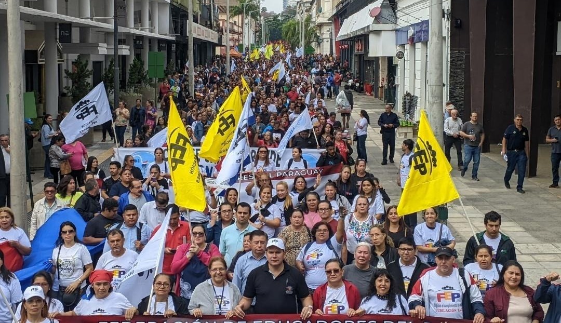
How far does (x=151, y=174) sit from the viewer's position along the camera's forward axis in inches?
513

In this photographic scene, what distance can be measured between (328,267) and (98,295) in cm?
198

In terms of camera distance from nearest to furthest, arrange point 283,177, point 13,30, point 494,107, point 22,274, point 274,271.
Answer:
point 274,271 < point 22,274 < point 13,30 < point 283,177 < point 494,107

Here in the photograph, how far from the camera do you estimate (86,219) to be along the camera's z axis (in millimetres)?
10641

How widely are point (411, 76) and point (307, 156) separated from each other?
61.7 feet

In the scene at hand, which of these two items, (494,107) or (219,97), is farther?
(219,97)

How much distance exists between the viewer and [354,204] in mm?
9859

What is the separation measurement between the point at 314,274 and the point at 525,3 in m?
13.6

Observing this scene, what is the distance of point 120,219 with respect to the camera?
9828mm

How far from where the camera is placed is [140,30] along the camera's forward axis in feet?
134

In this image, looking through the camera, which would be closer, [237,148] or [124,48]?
[237,148]

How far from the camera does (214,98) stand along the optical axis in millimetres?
30000

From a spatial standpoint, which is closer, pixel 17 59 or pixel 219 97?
pixel 17 59

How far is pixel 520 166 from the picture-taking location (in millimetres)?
17250

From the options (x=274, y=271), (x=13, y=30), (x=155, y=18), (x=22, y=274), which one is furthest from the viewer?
(x=155, y=18)

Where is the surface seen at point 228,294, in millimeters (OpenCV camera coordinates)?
(-448, 1155, 7285)

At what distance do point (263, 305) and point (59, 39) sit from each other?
19.4 metres

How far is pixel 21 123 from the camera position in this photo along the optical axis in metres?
11.7

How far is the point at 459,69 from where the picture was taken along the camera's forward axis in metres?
26.6

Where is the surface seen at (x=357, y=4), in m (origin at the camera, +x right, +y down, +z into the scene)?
(5.29, -10.75, 57.69)

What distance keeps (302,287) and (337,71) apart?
4589 centimetres

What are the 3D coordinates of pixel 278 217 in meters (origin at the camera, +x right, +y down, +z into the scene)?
(-0.03, 0.69, 10.25)

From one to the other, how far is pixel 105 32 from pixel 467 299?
3473 centimetres
